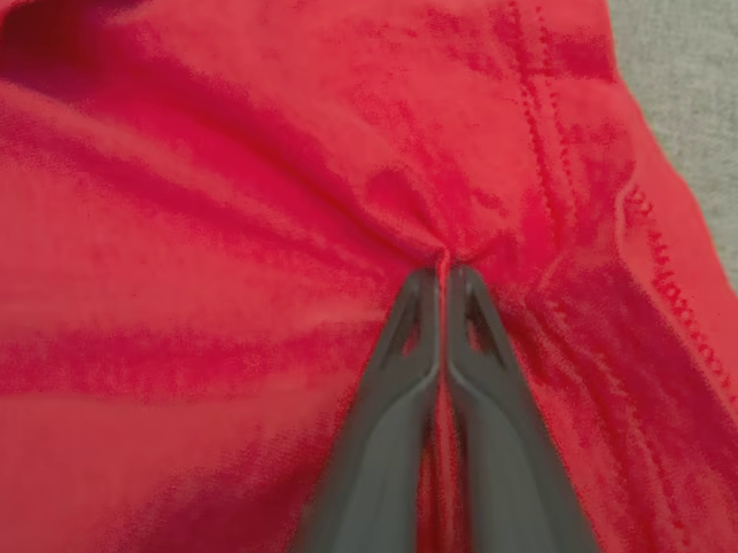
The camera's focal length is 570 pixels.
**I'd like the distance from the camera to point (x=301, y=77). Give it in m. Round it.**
0.10m.

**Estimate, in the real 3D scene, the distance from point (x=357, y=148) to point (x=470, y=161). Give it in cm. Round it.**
2cm.

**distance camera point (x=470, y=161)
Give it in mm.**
100mm.

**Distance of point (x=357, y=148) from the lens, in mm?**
97mm.

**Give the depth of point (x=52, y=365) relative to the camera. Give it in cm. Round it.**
9cm.

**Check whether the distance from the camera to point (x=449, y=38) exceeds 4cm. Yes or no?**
Yes.

